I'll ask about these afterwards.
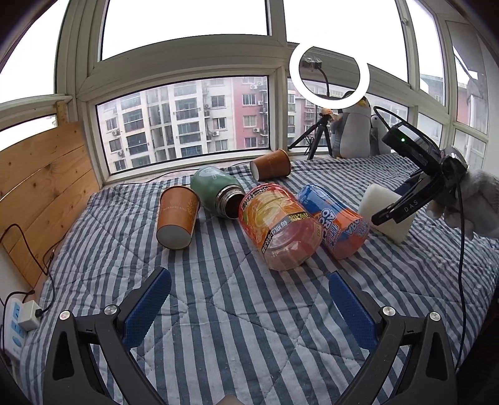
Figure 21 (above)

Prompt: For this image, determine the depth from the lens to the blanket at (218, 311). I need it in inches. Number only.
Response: 7.4

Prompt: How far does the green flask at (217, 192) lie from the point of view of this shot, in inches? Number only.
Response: 12.3

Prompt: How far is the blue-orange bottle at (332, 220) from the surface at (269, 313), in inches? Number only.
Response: 5.6

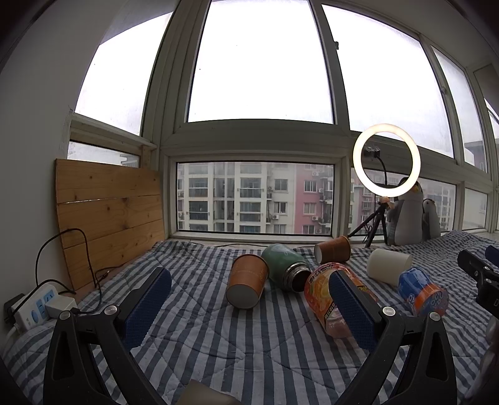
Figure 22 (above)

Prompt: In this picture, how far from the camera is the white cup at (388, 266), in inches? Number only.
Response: 12.5

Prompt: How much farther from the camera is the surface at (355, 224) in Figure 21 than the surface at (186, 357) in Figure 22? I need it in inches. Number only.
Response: 1.9

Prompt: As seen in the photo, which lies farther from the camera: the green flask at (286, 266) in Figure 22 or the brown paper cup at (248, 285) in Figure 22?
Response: green flask

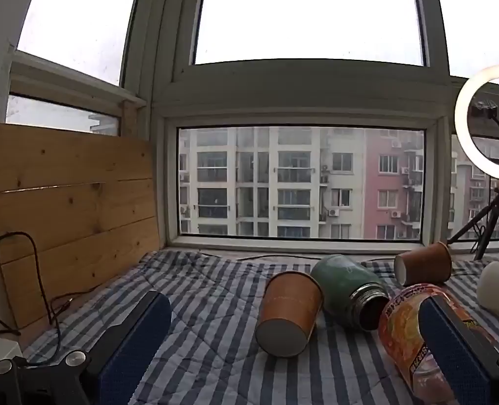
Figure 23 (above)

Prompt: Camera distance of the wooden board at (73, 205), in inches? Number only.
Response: 17.8

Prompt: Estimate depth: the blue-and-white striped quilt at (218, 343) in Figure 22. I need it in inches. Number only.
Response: 8.0

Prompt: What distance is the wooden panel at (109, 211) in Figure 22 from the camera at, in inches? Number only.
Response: 15.7

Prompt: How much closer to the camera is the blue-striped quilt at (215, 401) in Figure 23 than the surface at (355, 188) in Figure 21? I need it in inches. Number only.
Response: 8.2

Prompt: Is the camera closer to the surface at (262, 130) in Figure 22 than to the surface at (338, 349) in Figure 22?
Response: no

